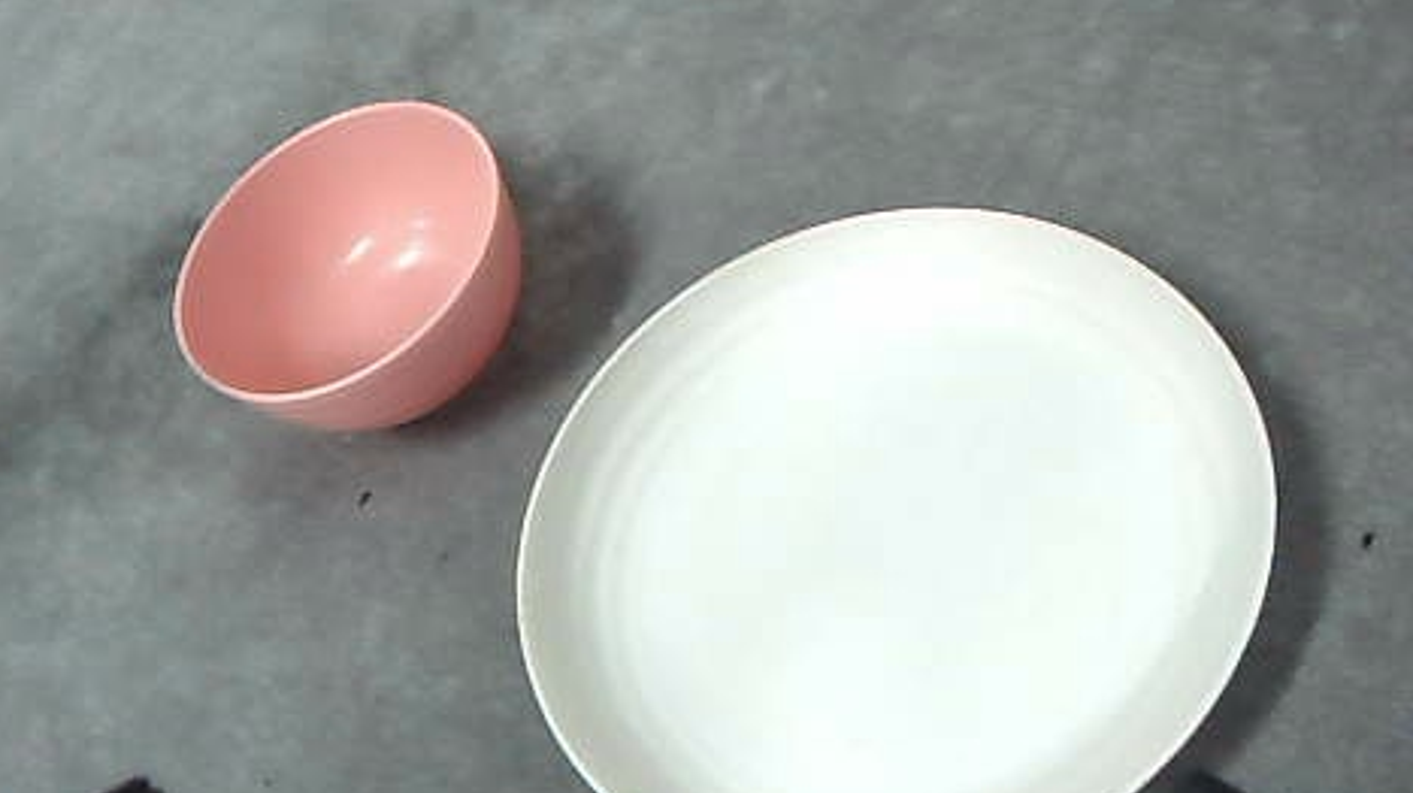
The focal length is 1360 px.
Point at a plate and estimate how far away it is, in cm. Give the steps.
Pixel: (900, 543)
Edges: (518, 553), (1272, 553)
Apparent size = 1272 - 518 = 754 px
Physical size ~ 19.8 cm
Distance from the camera = focal length * physical size / apparent size = 1360 * 19.8 / 754 = 35.7 cm
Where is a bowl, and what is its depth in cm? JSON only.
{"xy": [346, 264], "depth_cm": 50.0}
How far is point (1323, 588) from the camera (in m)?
0.335
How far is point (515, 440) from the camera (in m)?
0.449
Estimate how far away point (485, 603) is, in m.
0.422
